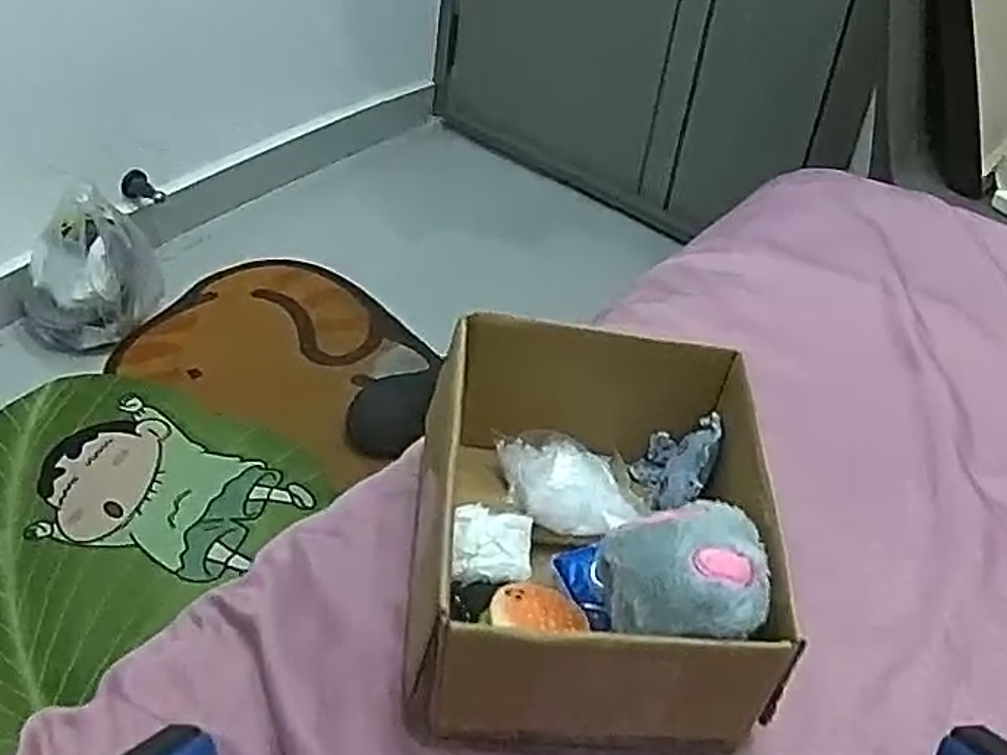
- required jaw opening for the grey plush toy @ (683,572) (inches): 2.9
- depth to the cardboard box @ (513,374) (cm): 58.6
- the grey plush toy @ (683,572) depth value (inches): 17.8
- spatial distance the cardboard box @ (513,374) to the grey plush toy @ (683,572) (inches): 7.2
